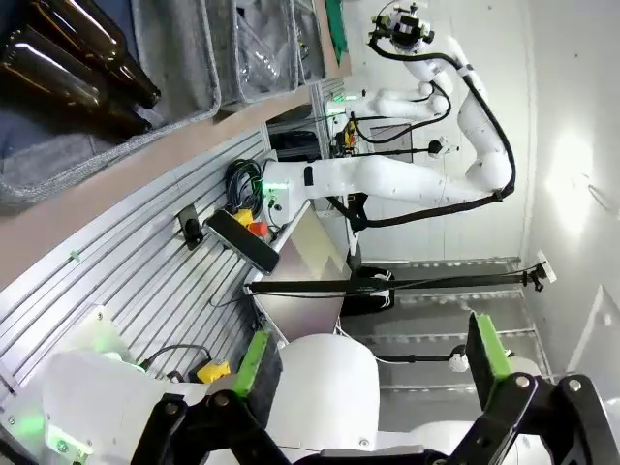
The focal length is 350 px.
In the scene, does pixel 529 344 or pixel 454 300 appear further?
pixel 454 300

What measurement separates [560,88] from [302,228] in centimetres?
271.9

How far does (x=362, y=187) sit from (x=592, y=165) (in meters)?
2.259

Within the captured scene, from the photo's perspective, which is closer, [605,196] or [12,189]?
[12,189]

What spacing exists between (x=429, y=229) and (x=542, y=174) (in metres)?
1.455

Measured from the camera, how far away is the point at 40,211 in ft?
0.779

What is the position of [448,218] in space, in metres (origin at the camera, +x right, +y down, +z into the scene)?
(1.566, -0.225, 3.794)

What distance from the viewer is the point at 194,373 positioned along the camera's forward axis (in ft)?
2.116

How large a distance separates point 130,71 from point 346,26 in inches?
133.90

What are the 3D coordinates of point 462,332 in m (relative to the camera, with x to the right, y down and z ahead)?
(1.464, 0.911, 3.089)

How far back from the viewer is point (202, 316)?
2.359ft

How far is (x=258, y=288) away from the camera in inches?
28.54

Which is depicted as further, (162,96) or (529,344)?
(529,344)

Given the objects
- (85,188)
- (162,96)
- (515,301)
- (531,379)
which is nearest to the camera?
(531,379)

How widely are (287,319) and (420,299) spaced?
2864 millimetres

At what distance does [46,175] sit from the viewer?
0.235 metres

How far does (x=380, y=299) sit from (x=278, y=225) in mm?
1926

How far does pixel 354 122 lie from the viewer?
2.108 metres

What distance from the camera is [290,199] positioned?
1.019m

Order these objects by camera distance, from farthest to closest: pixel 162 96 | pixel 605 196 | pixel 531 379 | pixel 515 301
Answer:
pixel 515 301 → pixel 605 196 → pixel 162 96 → pixel 531 379

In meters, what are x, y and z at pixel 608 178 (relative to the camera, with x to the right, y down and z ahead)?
(2.051, -0.409, 1.760)

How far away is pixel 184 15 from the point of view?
329 mm

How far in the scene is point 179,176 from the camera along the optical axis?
0.672 metres
